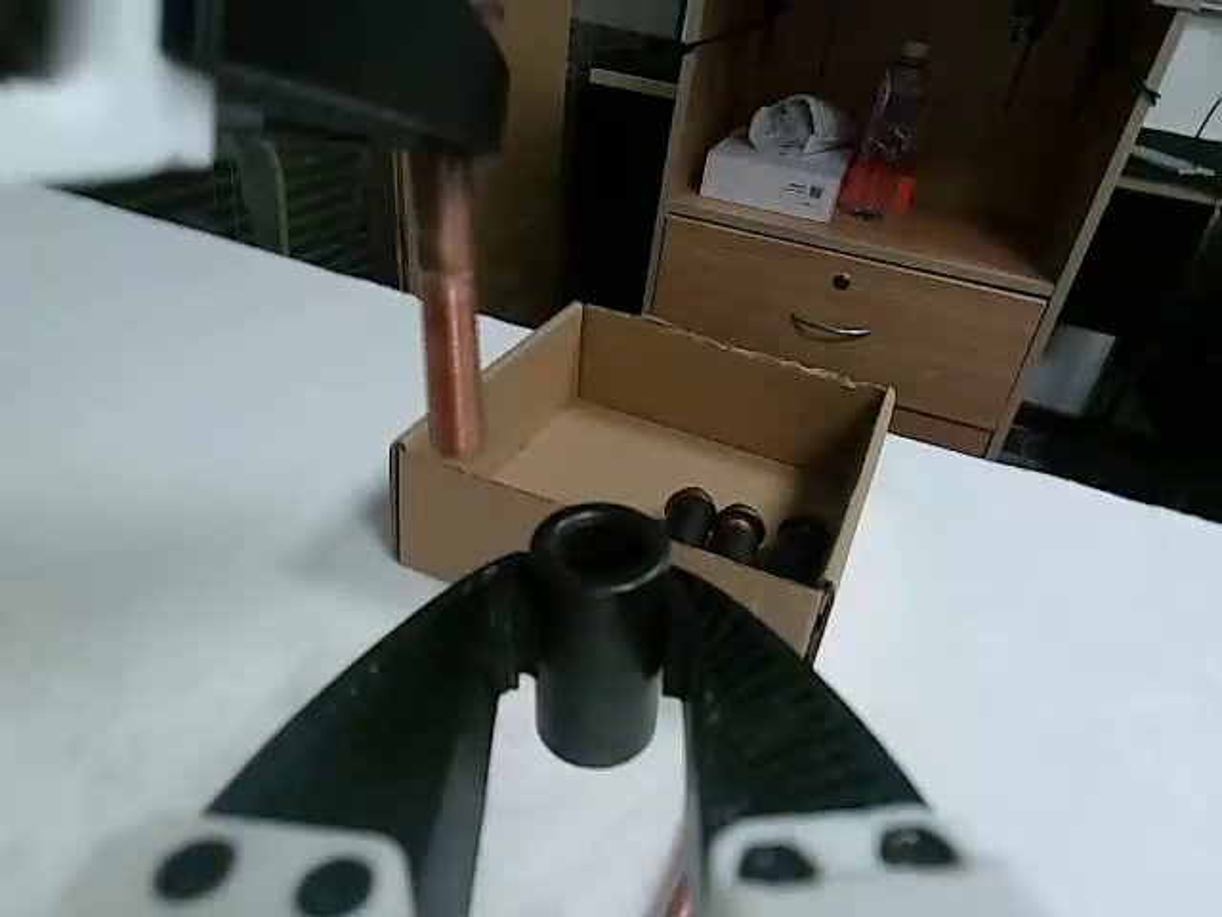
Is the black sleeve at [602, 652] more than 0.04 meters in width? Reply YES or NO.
NO
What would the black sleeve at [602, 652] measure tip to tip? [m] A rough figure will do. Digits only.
0.04
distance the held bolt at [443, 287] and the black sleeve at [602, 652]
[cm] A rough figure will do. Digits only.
7
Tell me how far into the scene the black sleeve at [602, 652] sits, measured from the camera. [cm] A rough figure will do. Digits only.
12
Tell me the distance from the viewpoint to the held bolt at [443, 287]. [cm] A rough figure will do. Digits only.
15
